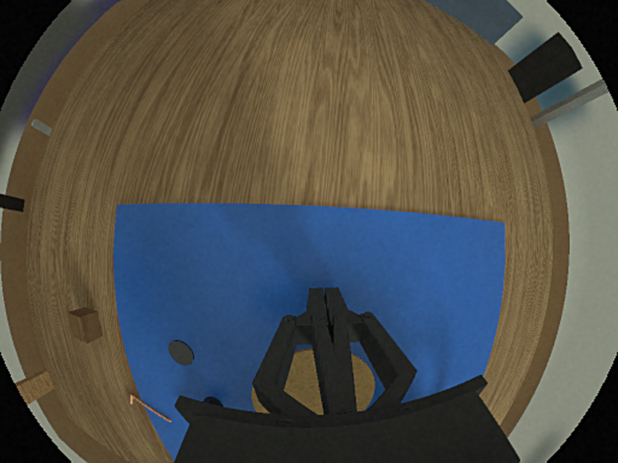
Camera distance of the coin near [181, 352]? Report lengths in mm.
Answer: about 123 millimeters
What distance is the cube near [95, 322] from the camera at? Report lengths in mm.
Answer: about 108 millimeters
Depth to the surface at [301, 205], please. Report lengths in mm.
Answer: about 145 millimeters
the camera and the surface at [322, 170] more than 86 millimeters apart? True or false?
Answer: true
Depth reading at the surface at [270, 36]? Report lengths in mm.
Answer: about 157 millimeters
